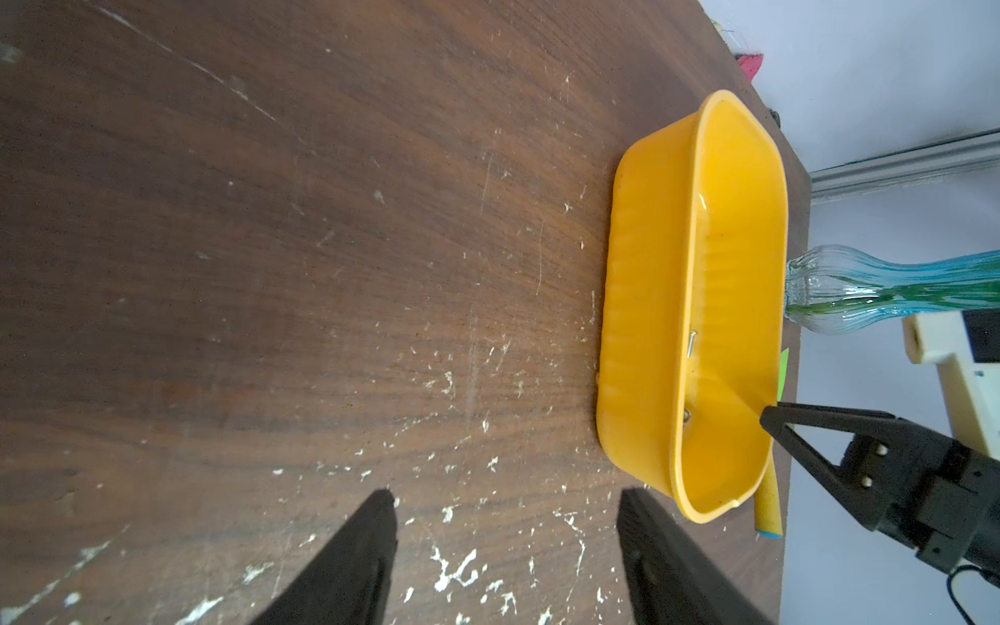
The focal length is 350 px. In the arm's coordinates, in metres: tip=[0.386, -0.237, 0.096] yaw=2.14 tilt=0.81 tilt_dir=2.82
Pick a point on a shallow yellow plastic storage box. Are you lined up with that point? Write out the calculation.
Shallow yellow plastic storage box: at (724, 315)
Spot straight below the gripper: (390, 430)
Offset right in the picture ≈ 0.286 m
Offset up in the picture ≈ 0.044 m
Picture right, in the arm's axes = (cos(yaw), sin(yaw)) = (cos(2.14), sin(2.14)) = (-0.539, 0.842)
Picture up, in the arm's axes = (-sin(yaw), cos(yaw)) = (-0.842, -0.539)
Move = offset right * picture right + offset up * picture up = 0.286 * (-0.539, 0.842) + 0.044 * (-0.842, -0.539) = (-0.191, 0.217) m
Goal = tip + move = (0.386, -0.237) + (-0.191, 0.217) = (0.195, -0.020) m
Length of the move = sqrt((-0.191)^2 + 0.217^2) = 0.289 m
Lined up (within 0.02 m)? 0.289 >= 0.02, so no
